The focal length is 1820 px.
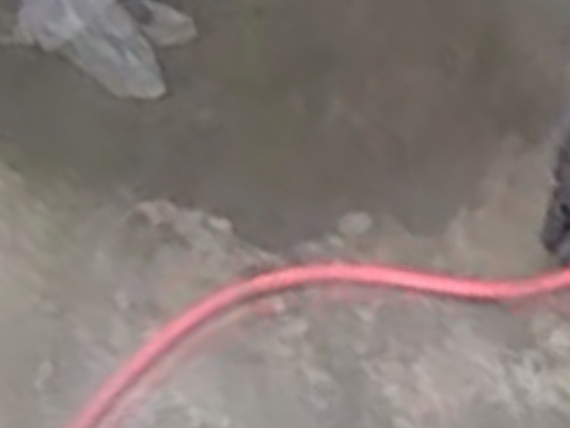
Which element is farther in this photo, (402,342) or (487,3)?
(487,3)

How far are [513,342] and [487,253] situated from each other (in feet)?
0.28

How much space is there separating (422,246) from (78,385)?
292 millimetres

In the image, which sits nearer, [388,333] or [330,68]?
[388,333]

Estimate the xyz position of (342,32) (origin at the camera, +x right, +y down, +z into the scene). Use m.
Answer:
(0.050, -0.158, 1.578)

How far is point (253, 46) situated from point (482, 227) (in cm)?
26.5

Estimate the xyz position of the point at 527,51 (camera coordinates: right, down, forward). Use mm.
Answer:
(211, -141, 1574)

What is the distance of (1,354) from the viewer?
1438 millimetres

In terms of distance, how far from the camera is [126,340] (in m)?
1.42

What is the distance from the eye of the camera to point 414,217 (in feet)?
4.82

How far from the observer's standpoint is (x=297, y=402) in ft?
4.54

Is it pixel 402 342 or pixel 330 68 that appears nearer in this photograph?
pixel 402 342

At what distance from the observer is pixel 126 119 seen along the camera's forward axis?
1534mm

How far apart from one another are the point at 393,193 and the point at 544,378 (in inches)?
8.22

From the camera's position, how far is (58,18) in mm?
1560

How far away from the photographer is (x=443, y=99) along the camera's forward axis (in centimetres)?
155.2

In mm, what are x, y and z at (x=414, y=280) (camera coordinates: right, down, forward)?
(102, 52, 1436)

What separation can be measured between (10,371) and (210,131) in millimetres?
265

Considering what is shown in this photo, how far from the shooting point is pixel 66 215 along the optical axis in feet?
4.87

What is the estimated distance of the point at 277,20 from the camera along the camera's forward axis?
1578 millimetres

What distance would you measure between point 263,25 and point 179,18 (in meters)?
0.07
